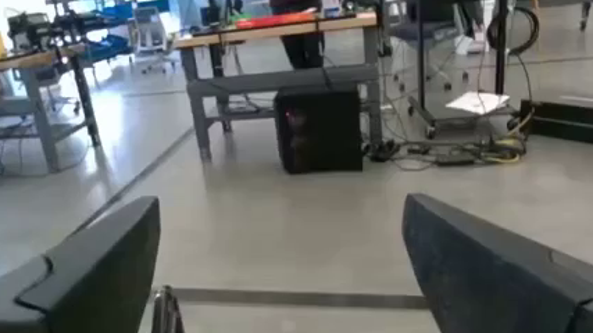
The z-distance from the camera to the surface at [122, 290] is 81 mm.
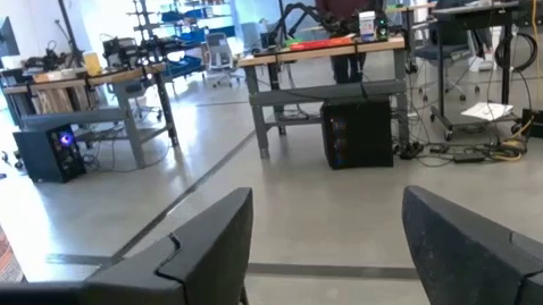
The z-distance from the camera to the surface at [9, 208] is 2662 mm.
